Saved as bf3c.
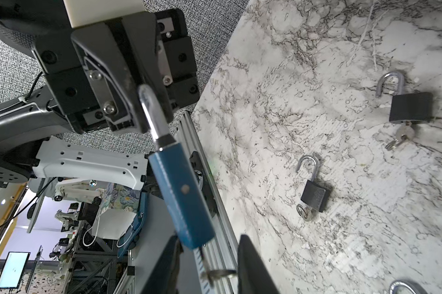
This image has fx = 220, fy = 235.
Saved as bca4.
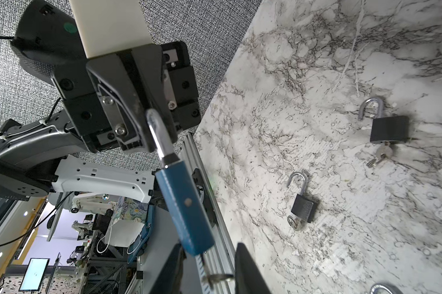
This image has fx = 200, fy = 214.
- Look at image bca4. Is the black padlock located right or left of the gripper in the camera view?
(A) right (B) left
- A
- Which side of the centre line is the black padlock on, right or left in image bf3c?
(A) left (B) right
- B
